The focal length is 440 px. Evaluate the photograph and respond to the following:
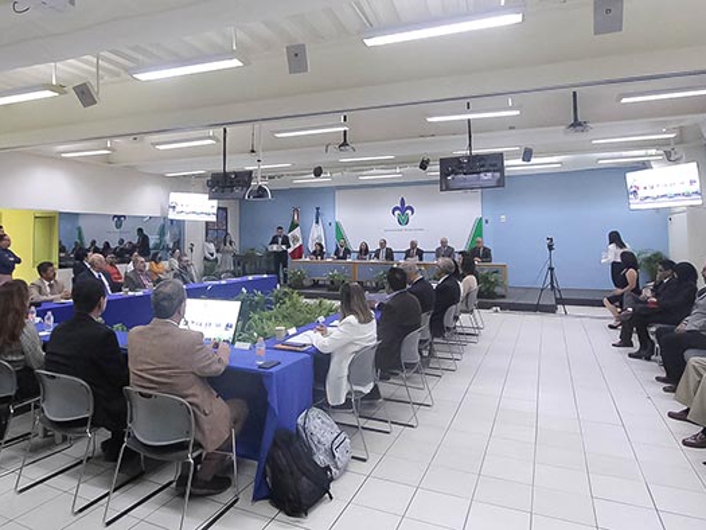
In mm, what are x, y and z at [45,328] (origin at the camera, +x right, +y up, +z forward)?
(-2631, -544, 3681)

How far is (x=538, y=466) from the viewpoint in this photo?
9.73ft

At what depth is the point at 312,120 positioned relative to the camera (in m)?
6.96

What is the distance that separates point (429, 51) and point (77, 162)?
8.04 m

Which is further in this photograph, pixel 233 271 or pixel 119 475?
pixel 233 271

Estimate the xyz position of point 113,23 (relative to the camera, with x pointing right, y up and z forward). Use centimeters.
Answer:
(-188, 189, 340)

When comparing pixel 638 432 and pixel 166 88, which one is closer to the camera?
pixel 638 432

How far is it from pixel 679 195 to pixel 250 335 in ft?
24.0

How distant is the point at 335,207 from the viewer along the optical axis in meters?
14.1

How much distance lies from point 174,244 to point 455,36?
30.9ft

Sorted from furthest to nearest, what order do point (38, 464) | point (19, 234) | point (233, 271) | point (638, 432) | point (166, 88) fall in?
point (233, 271)
point (19, 234)
point (166, 88)
point (638, 432)
point (38, 464)

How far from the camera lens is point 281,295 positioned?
450cm

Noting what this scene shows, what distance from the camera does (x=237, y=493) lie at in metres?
2.57

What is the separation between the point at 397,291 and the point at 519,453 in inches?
67.3

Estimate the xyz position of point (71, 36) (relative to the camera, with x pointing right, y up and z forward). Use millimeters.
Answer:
(-2298, 1861, 3532)

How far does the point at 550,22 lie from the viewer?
432 cm

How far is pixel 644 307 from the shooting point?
5645 mm

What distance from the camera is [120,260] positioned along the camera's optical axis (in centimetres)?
1022

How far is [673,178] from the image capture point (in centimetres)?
735

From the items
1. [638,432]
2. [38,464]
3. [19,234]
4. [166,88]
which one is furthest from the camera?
[19,234]

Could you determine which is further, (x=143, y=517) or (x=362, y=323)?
(x=362, y=323)

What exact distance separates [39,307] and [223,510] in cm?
350

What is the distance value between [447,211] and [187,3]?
10311 mm
